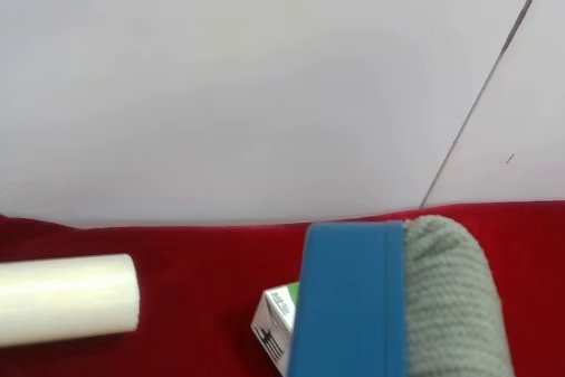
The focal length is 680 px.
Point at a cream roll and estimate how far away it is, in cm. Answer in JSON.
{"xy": [66, 300], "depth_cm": 39.9}
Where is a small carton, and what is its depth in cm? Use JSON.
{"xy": [276, 327], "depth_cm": 45.6}
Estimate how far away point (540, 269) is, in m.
0.65
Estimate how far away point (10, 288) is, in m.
0.39
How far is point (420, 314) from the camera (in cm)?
9.3
